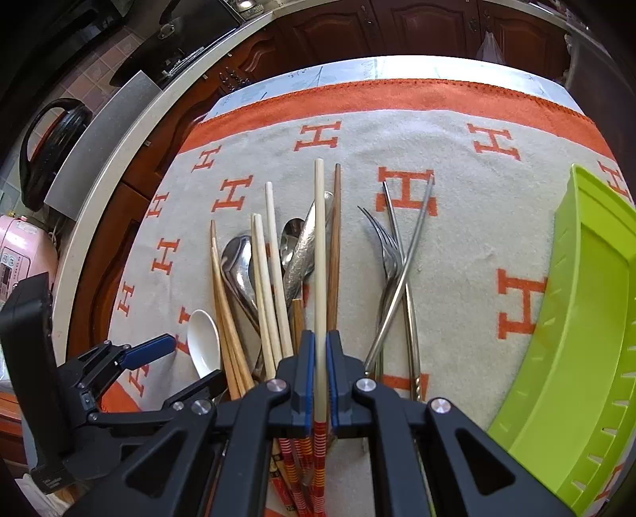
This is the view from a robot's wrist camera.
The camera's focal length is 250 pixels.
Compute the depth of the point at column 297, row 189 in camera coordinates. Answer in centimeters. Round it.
20 cm
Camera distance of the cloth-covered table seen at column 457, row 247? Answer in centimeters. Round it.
14 cm
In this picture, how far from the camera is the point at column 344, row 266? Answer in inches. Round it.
7 in
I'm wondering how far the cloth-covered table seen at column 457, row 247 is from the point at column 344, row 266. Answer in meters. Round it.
0.08 m
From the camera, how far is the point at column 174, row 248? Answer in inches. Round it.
10 in
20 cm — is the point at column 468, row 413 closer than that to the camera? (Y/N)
Y
